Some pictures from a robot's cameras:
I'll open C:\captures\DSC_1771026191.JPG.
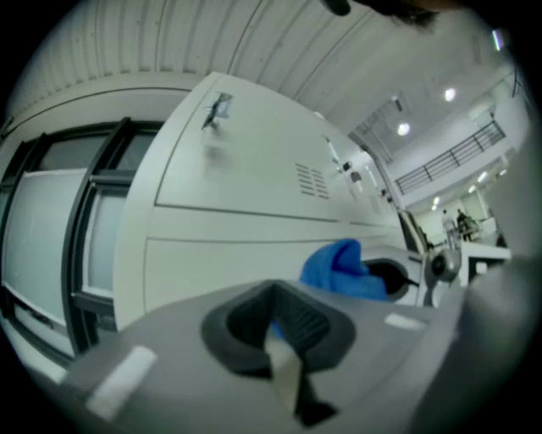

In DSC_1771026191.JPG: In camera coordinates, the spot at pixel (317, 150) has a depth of 26.9cm.
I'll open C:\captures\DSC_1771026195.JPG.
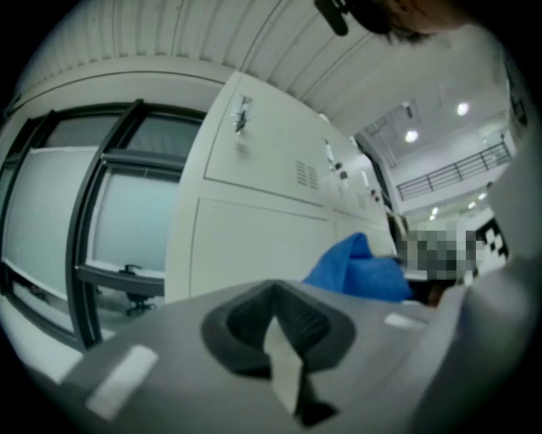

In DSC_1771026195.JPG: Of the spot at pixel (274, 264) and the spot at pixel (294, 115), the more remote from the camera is the spot at pixel (294, 115).
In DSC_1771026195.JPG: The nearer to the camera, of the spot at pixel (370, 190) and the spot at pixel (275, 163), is the spot at pixel (275, 163).
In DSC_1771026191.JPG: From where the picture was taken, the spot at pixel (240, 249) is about 11.8cm away.
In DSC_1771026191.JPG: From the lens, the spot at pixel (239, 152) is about 16.0cm away.
